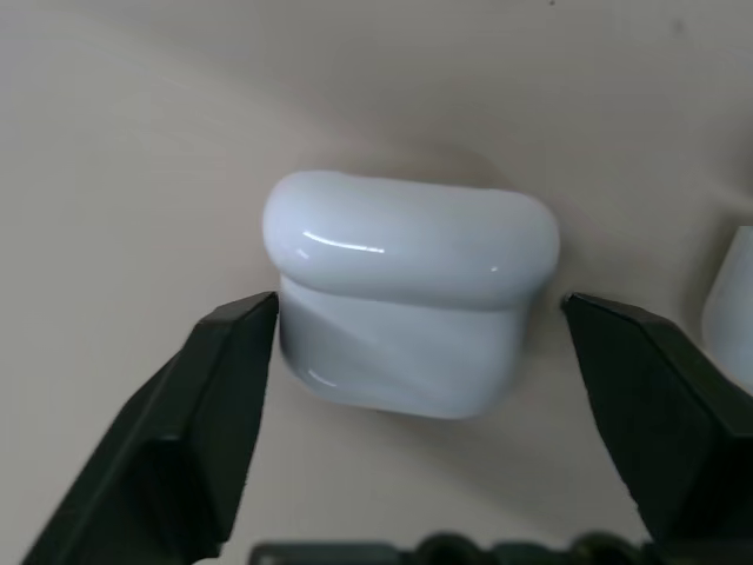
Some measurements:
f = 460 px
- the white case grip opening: 4.8 cm
